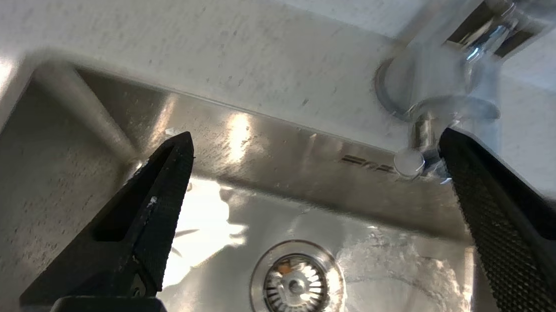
Which is further into the scene, the point at (310, 14) or the point at (344, 281)? Reply in plain English.
Farther: the point at (344, 281)

depth from camera for the point at (250, 284)
Give it in millimeters. Reply in plain English.
I'd say 420 mm.

What's the z-distance of the point at (347, 210) from the camera? Give it in millimeters. Reply in plain English.
453 mm.

What's the z-distance of the point at (96, 73) from the camera? Give it in millimeters. Reply in plain English.
Roughly 258 mm.

So how far away from us is the point at (166, 79) in this picture? Give it in millimeters. Reply in plain English.
Roughly 262 mm.

Tell me how far into the scene the point at (302, 39) sits, measured from the camera. Give it in millimeters. Reply in plain English.
I'd say 289 mm.

